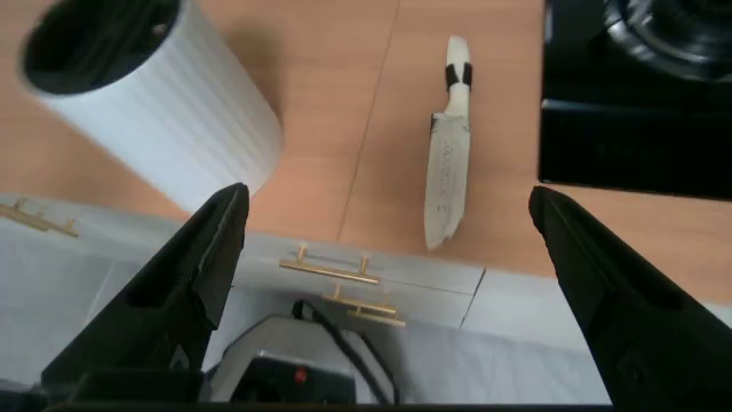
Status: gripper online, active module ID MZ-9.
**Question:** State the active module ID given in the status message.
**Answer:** The active module ID is MZ-9.

**Question:** Depth to pixel (467, 343), please. Answer in a sentence.
**Answer:** From the lens, pixel (467, 343) is about 107cm away.

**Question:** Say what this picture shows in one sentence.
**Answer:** The picture shows a kitchen counter viewed from above, with a knife, a white ribbed container and part of a black stovetop on it, framed by black gripper fingers.

**Question:** For this image, is pixel (527, 111) less than 18cm away from the camera? (yes/no)
**Answer:** no

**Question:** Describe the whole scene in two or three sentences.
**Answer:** A wooden countertop is seen from above, with a knife lying between a white ribbed cylindrical container and a black stovetop. Below the counter are white drawers with gold-coloured handles and a pale floor. Two black gripper fingers reach in from the left and right sides.

**Question:** What is the Euclidean distance between pixel (670, 104) and the point at (170, 103)? Answer in a sentence.
**Answer:** Between pixel (670, 104) and the point at (170, 103), the distance is 51cm.

**Question:** Which is farther out, the point at (170, 103) or the knife at (448, 171)? Answer in a sentence.
**Answer:** Measured from the camera, the farther of the point at (170, 103) and the knife at (448, 171) is the knife.

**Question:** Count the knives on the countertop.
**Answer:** One knife.

